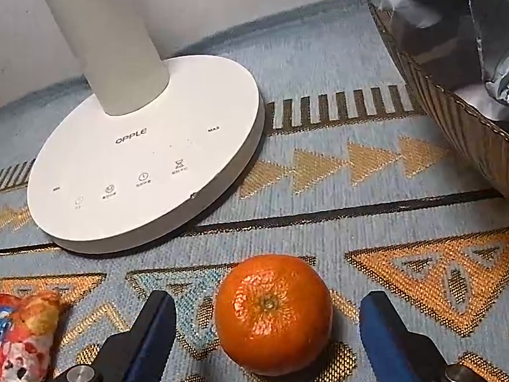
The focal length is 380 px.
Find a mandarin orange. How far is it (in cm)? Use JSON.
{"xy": [273, 313], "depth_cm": 11.3}
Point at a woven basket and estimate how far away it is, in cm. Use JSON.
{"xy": [508, 158], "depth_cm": 8.3}
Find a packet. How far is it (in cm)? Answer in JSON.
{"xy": [13, 341], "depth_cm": 13.7}
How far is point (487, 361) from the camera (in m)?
0.11
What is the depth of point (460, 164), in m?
0.17
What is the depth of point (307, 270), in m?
0.12
